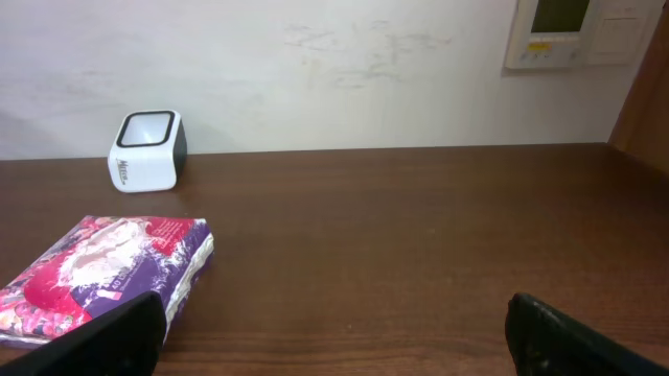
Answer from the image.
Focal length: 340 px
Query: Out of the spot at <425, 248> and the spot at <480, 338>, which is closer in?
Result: The spot at <480, 338>
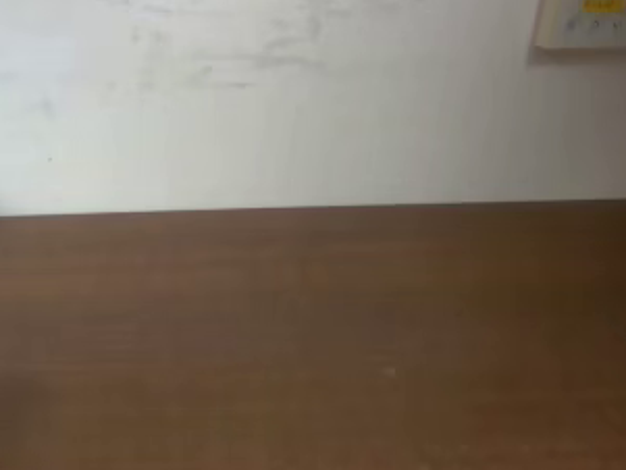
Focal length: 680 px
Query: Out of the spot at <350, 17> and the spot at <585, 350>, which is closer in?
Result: The spot at <585, 350>
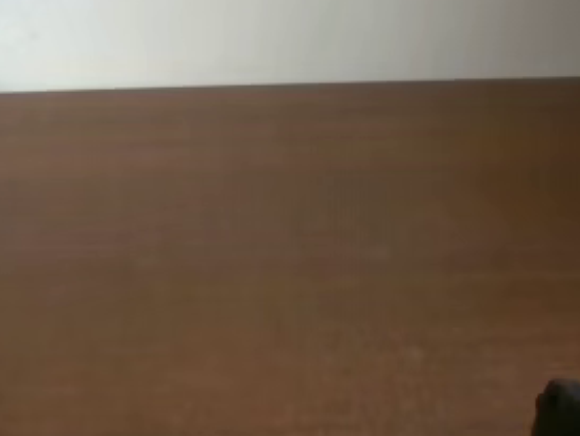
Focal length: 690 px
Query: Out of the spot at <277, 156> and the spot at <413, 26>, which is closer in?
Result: The spot at <277, 156>
